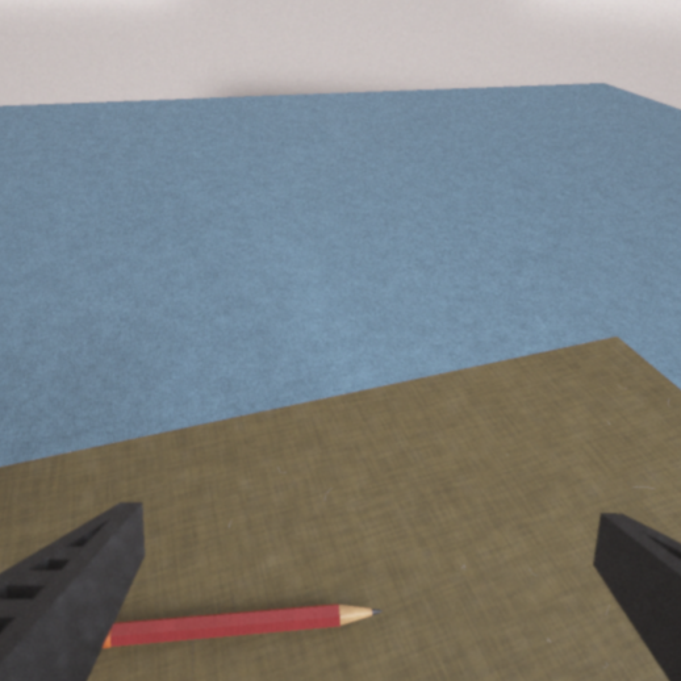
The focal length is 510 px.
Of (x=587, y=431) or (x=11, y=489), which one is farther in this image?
(x=587, y=431)

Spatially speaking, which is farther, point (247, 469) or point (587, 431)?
point (587, 431)

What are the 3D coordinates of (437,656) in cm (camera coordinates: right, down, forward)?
(3.5, 11.4, 18.5)

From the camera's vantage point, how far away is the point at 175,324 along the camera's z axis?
1.785 m

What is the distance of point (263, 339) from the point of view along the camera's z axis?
5.730 feet

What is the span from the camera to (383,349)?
5.729ft

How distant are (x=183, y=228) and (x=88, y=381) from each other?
1023 millimetres

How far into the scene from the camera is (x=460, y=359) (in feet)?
5.668

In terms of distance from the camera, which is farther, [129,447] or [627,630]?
[129,447]

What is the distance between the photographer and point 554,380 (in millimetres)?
302

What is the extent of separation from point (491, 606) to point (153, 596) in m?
0.131

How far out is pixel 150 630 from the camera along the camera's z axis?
17.8 cm

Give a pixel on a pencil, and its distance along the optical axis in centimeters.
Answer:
(234, 623), 18.2 centimeters

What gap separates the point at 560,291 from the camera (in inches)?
82.48

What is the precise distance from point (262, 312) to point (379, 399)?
5.322ft

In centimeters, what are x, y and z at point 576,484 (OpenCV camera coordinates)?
(11.3, 6.9, 24.6)

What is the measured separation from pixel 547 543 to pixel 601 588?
24 mm

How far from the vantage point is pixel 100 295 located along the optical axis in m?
1.892
